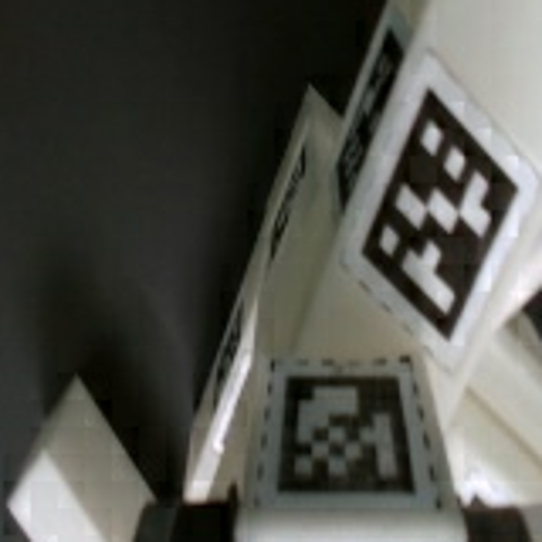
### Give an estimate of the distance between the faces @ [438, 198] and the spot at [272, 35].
10.7cm

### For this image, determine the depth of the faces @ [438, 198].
Roughly 9.2cm.

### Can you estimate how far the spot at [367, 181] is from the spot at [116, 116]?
The distance is about 13.0cm.

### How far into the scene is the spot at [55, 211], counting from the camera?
That's 20.8cm.

